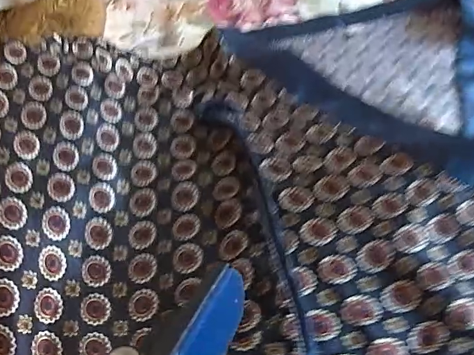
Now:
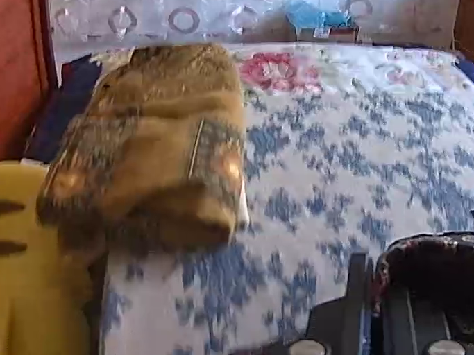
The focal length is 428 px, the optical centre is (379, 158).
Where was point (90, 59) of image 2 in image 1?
hidden
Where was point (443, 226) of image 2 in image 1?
hidden
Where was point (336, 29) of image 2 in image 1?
out of view
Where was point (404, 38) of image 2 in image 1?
out of view
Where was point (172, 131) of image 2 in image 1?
out of view
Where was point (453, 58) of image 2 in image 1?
out of view
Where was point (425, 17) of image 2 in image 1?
out of view
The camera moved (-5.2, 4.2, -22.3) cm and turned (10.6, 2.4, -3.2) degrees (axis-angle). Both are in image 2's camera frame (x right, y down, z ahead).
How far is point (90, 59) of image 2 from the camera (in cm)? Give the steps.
In image 1: hidden, so can't triangulate
Depth ≈ 116.8 cm
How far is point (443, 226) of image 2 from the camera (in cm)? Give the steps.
In image 1: hidden, so can't triangulate
Depth ≈ 39.2 cm
